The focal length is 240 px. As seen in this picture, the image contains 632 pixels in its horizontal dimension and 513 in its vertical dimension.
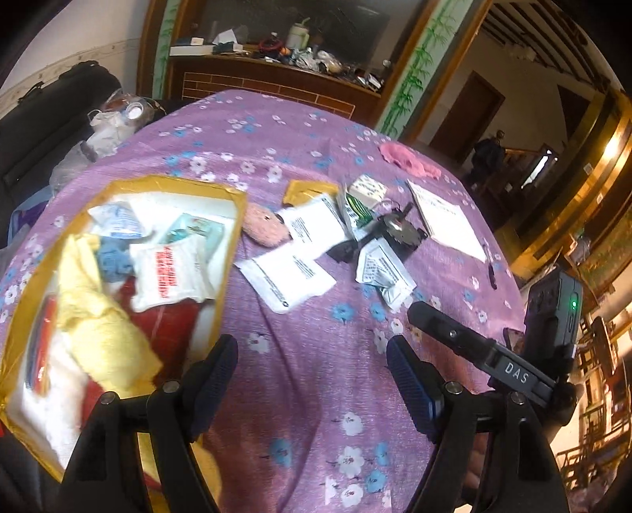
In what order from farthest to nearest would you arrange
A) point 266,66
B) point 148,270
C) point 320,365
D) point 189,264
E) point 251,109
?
point 266,66
point 251,109
point 320,365
point 189,264
point 148,270

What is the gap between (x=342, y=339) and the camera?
22.8 centimetres

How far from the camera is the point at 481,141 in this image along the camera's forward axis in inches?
87.50

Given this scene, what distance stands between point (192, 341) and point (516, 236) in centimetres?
247.2

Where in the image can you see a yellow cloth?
[99,328]

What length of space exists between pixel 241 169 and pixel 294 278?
0.637ft

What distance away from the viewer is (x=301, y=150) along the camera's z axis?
44.1 cm

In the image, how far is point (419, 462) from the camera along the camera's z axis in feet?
0.521

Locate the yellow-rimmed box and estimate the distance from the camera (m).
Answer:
(233,237), 0.206 m

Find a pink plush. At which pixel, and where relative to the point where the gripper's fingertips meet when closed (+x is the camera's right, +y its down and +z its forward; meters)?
(264, 228), offset (-0.049, -0.080, 0.112)

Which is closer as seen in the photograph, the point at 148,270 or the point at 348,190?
the point at 148,270

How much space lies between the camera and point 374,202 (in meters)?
0.361

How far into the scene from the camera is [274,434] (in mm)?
147

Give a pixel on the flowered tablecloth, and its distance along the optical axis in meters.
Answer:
(316,395), 0.187 meters

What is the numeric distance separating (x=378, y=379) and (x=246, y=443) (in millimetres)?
134

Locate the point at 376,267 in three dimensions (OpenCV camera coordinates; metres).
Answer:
(0.073, -0.006, 0.271)

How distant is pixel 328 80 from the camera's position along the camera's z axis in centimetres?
93.2

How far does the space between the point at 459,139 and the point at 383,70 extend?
3725 millimetres

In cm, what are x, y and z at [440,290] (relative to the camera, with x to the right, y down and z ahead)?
(18.6, 2.6, 31.6)

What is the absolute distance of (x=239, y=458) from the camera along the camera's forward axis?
0.417 ft

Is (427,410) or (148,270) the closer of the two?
(427,410)
